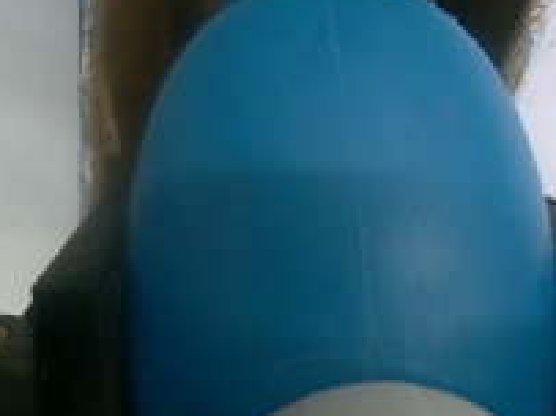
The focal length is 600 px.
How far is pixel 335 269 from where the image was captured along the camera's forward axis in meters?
0.07

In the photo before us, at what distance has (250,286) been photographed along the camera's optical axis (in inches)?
2.71

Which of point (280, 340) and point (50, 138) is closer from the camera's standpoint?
point (280, 340)

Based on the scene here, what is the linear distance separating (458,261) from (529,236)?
1.3cm

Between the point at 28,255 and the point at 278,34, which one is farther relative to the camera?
the point at 28,255

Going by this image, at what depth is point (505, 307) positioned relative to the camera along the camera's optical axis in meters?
0.07

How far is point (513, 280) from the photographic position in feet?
0.24

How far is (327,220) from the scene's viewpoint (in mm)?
69

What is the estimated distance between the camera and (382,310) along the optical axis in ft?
0.22

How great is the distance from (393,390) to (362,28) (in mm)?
46

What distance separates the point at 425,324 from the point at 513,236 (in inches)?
0.69

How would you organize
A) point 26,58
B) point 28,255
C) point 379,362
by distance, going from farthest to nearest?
1. point 28,255
2. point 26,58
3. point 379,362

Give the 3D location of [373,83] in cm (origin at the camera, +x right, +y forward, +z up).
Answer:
(1.2, 7.6, 1.6)

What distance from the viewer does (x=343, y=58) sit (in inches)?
3.03

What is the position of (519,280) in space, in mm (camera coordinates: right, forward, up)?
(30, 74, -9)

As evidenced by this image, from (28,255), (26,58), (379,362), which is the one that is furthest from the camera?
(28,255)

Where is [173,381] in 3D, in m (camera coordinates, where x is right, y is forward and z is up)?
(-0.012, 0.072, -0.021)

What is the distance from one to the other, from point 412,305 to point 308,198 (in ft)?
0.06

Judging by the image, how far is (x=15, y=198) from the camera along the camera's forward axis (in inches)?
12.96

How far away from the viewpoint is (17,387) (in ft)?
0.20

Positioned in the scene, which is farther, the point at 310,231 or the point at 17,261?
the point at 17,261

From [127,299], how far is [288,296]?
0.078 feet

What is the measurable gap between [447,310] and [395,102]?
26 mm
